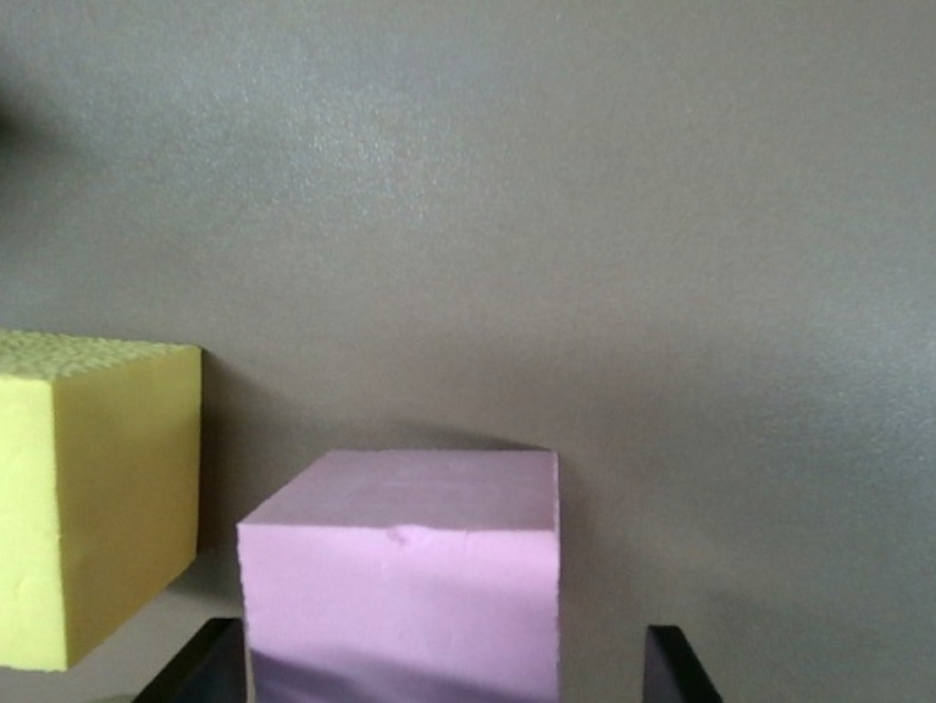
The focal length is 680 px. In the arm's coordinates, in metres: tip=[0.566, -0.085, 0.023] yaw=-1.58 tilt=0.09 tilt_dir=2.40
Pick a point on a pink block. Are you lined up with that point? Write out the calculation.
Pink block: at (404, 666)
Where the gripper would land: (445, 658)
Offset right in the image ≈ -0.004 m
Offset up in the image ≈ 0.015 m
Image right, in the arm's axes = (cos(yaw), sin(yaw)) = (cos(-1.58), sin(-1.58)) = (-0.009, -1.000)
Image up, in the arm's axes = (-sin(yaw), cos(yaw)) = (1.000, -0.009)
Move = offset right × image right + offset up × image up = -0.004 × (-0.009, -1.000) + 0.015 × (1.000, -0.009) = (0.015, 0.004) m
New position = tip + move = (0.566, -0.085) + (0.015, 0.004) = (0.581, -0.081) m
Length of the move = √(0.015² + 0.004²) = 0.016 m
Lined up (within 0.02 m)? 0.016 < 0.02, so yes
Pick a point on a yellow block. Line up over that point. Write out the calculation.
Yellow block: at (53, 492)
Where the gripper would land: (445, 658)
Offset right in the image ≈ -0.073 m
Offset up in the image ≈ 0.049 m
Image right, in the arm's axes = (cos(yaw), sin(yaw)) = (cos(-1.58), sin(-1.58)) = (-0.009, -1.000)
Image up, in the arm's axes = (-sin(yaw), cos(yaw)) = (1.000, -0.009)
Move = offset right × image right + offset up × image up = -0.073 × (-0.009, -1.000) + 0.049 × (1.000, -0.009) = (0.050, 0.073) m
New position = tip + move = (0.566, -0.085) + (0.050, 0.073) = (0.616, -0.012) m
Length of the move = √(0.050² + 0.073²) = 0.088 m
Lined up before moving (within 0.02 m)? 0.088 ≥ 0.02, so no
